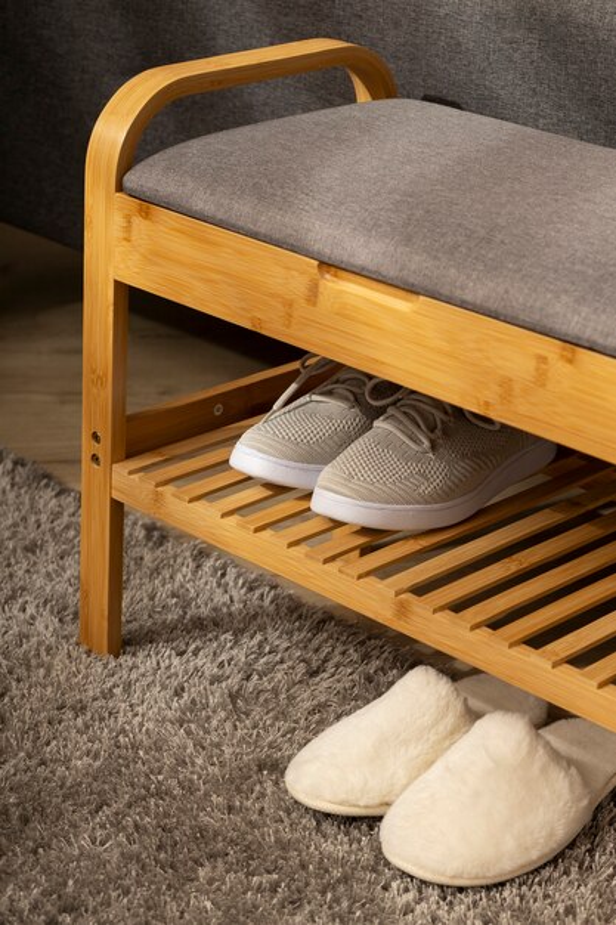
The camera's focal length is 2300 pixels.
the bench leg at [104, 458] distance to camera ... 202cm
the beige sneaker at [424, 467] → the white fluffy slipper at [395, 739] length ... 24cm
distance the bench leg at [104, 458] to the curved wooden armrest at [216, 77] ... 34cm
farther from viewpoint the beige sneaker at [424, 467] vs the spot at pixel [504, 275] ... the beige sneaker at [424, 467]
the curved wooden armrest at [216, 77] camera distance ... 196cm
